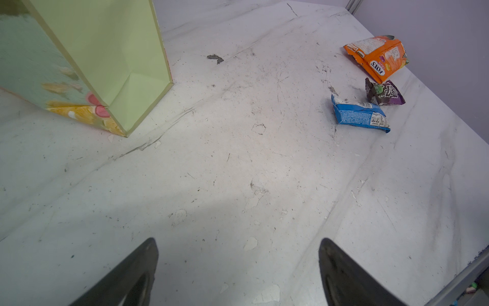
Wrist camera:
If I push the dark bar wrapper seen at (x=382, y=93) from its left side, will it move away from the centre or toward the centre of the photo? Away from the centre
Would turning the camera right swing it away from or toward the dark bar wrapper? Toward
